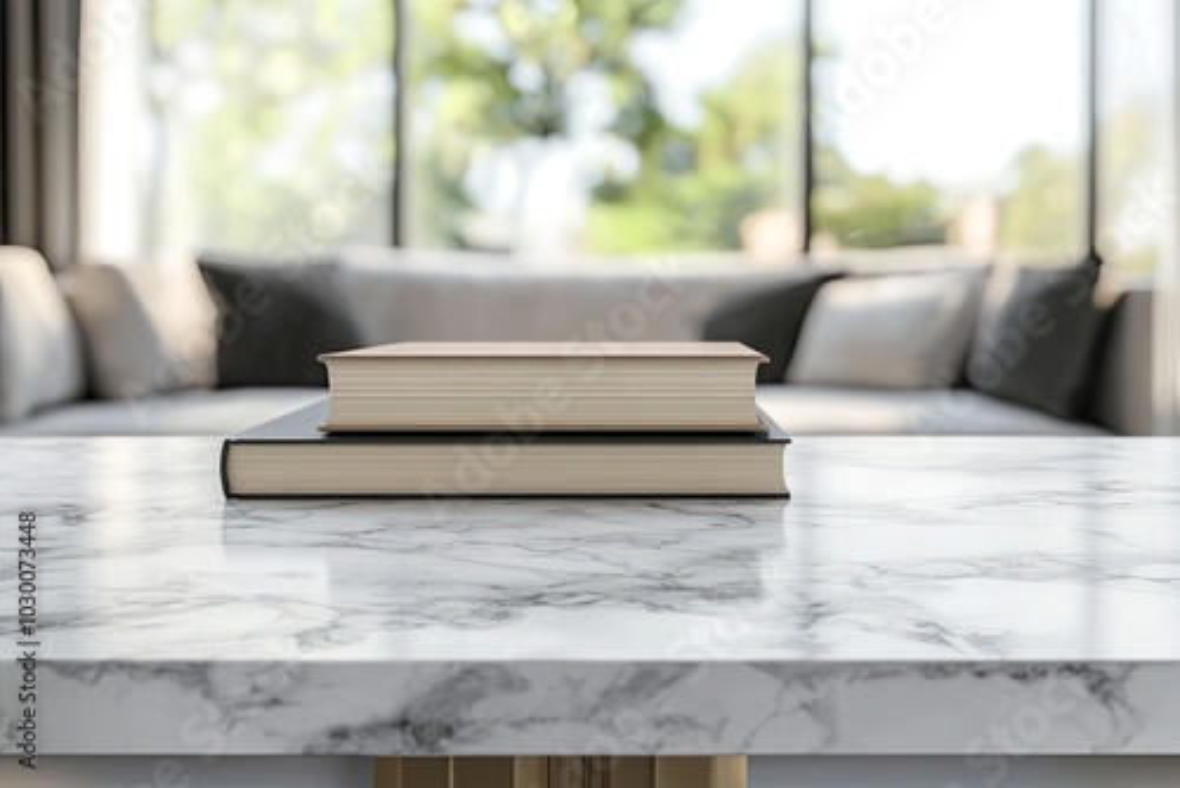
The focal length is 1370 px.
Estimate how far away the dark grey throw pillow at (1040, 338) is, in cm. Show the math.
Edges: (1093, 258), (1051, 415)
Physical size ≈ 31.9 cm
Size in the image = √((1093 − 1051)² + (415 − 258)²) = 163 px
Distance from the camera = focal length × physical size ÷ size in the image = 1370 × 31.9 ÷ 163 = 268.1 cm
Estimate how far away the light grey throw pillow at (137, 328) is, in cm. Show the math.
Edges: (72, 310), (216, 311)
Physical size ≈ 30.8 cm
Size in the image = √((216 − 72)² + (311 − 310)²) = 144 px
Distance from the camera = focal length × physical size ÷ size in the image = 1370 × 30.8 ÷ 144 = 293.0 cm
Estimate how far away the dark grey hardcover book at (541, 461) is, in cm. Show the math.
Edges: (221, 446), (787, 446)
Physical size ≈ 28.6 cm
Size in the image = 787 − 221 = 566 px
Distance from the camera = focal length × physical size ÷ size in the image = 1370 × 28.6 ÷ 566 = 69.2 cm
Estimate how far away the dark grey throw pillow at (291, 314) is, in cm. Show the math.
Edges: (217, 332), (362, 333)
Physical size ≈ 31.5 cm
Size in the image = √((362 − 217)² + (333 − 332)²) = 145 px
Distance from the camera = focal length × physical size ÷ size in the image = 1370 × 31.5 ÷ 145 = 297.6 cm
